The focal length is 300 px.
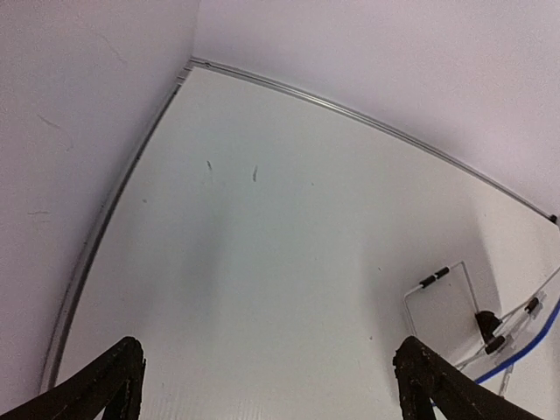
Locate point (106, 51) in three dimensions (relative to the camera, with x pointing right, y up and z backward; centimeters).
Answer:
(-15.8, 14.6, -22.7)

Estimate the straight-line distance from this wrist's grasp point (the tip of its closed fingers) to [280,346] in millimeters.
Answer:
234

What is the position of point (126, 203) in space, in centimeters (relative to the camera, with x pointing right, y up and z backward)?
(-17.8, 0.2, -33.3)

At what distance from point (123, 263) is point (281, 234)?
0.19 m

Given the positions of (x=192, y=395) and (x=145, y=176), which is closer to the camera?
(x=192, y=395)

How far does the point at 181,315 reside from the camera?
11.49 inches

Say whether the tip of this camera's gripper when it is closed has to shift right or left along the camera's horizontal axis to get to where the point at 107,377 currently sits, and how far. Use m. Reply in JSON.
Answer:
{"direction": "left", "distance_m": 0.049}

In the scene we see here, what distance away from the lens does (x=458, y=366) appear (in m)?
0.34

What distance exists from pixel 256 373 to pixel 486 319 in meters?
0.38

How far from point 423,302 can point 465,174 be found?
344mm

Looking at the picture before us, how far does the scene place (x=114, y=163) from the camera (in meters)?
0.33

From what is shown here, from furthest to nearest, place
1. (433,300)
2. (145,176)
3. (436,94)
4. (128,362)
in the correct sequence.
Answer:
(436,94)
(433,300)
(145,176)
(128,362)

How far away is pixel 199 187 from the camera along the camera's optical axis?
37.1 centimetres

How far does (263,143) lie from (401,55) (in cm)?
28.9

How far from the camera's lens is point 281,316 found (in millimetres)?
320

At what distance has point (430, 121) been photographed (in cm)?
53.6

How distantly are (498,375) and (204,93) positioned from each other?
2.280ft

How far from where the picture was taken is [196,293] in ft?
1.01

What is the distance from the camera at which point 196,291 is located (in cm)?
30.8

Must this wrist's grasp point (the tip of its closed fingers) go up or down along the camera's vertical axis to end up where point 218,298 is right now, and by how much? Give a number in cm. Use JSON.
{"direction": "down", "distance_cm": 5.1}

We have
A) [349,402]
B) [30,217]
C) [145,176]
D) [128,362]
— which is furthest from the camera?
[145,176]

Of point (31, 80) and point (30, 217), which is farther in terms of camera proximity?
point (30, 217)

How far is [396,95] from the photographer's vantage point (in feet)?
1.68

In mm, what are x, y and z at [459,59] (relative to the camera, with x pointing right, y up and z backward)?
(330, 255, -410)

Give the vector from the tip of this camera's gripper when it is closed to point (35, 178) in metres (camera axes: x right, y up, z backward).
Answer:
(-0.190, 0.072, -0.092)

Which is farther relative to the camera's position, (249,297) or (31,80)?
(249,297)

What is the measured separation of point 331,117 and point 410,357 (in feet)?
1.56
